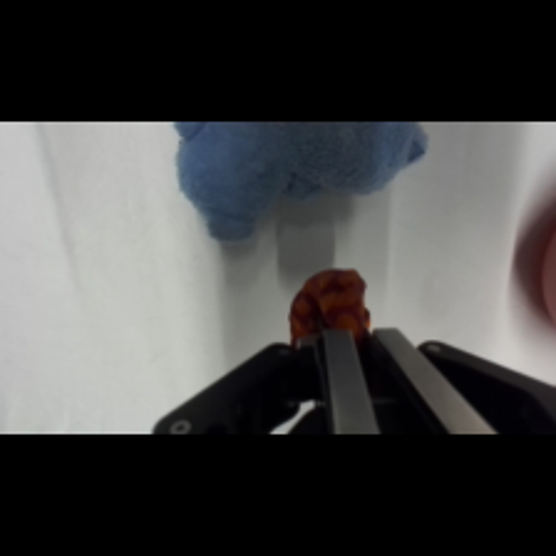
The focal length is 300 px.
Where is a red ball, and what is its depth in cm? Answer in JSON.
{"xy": [331, 304], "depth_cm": 13.6}
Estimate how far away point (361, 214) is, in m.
0.237
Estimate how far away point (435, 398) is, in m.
0.078
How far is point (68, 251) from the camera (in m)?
0.243
